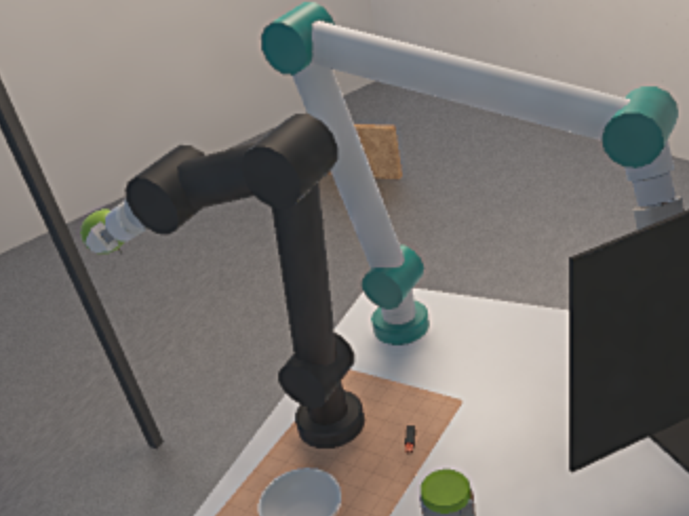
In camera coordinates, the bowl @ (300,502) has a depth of 1.17 m.
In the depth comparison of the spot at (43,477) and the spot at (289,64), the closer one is the spot at (289,64).
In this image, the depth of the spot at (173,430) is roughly 2.71 m.
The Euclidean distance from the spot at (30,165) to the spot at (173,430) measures 1.08 m.
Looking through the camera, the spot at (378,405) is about 1.33 m away.
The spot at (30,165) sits 2.08 m from the camera.
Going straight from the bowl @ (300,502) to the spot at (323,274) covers 0.36 m.
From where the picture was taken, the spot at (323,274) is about 1.10 m away.
